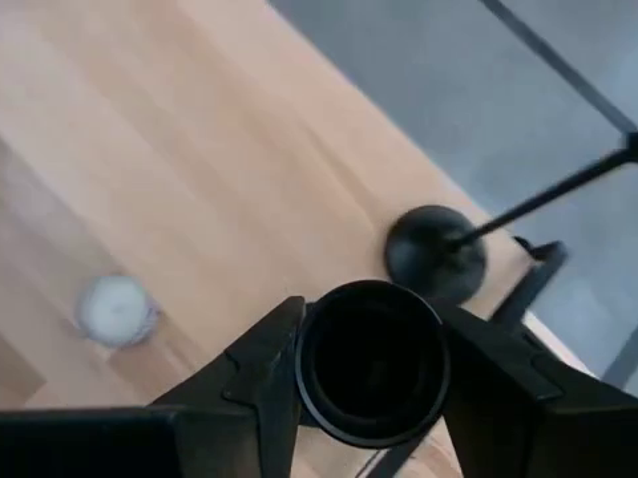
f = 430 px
Depth reading at the taller candle stick holder near (432, 252)?
A: 173 mm
B: 406 mm
C: 265 mm
=> C
is the camera less than 400 mm away from the surface at (60, 24)
A: Yes
B: No
=> A
How far is the surface at (133, 287) from me, looking through this camera?
A: 207 mm
B: 364 mm
=> B
How far away from the viewer does the surface at (585, 357) sit?
A: 1341 mm
B: 2593 mm
C: 5017 mm
=> A
What's the depth to the surface at (578, 231)?
A: 1441 mm
B: 2020 mm
C: 733 mm
D: 1028 mm
=> A
I need to know if the surface at (374, 383) is closer than 60 mm to the camera.
A: No
B: Yes
=> A
If I'm looking through this camera, how far away is the surface at (584, 145)?
A: 458 mm
B: 1020 mm
C: 1522 mm
D: 684 mm
=> C
